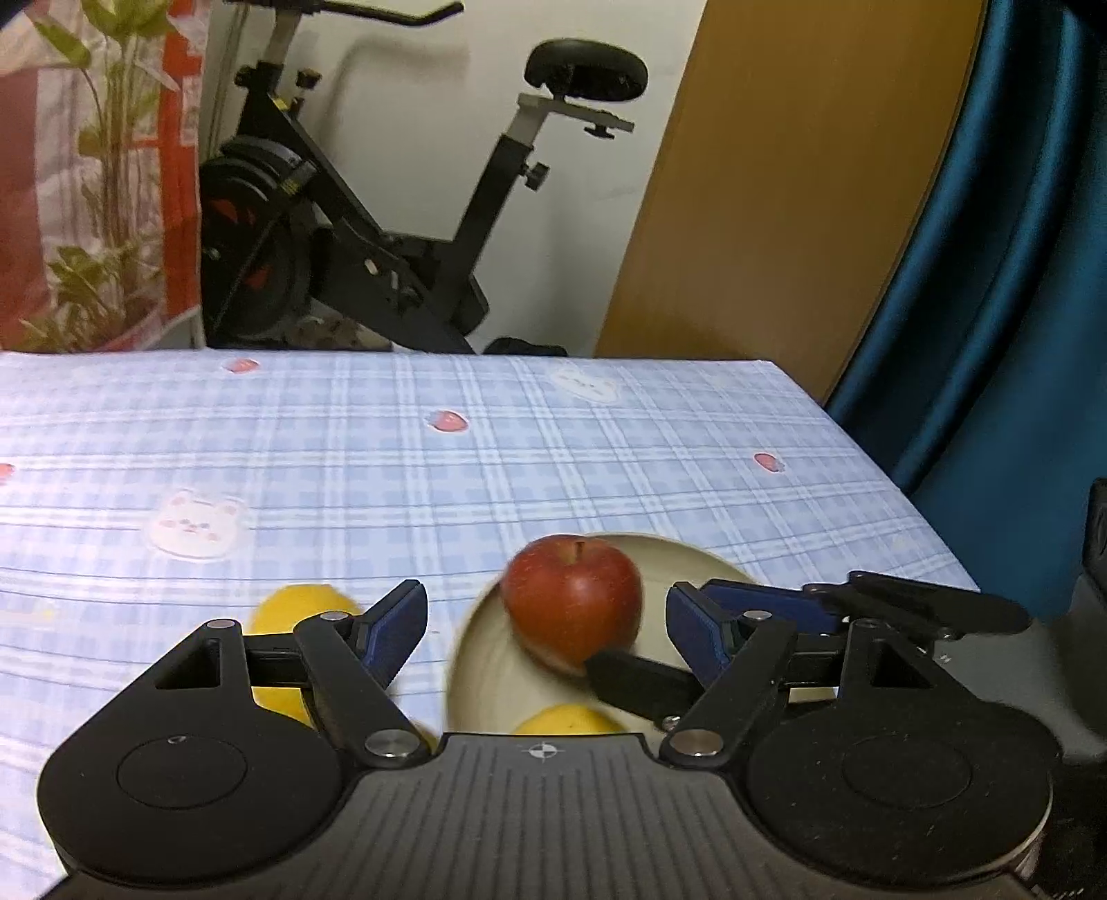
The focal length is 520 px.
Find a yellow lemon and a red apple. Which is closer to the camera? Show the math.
Yellow lemon: at (566, 716), depth ≈ 16.6 cm
Red apple: at (571, 592), depth ≈ 19.8 cm
Comparison: 16.6 < 19.8
Answer: yellow lemon
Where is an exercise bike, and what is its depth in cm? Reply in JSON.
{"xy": [286, 235], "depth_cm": 92.1}
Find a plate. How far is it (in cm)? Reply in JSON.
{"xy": [497, 685], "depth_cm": 21.2}
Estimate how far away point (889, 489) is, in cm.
43.9
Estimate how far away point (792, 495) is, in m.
0.387
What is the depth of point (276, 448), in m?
0.301
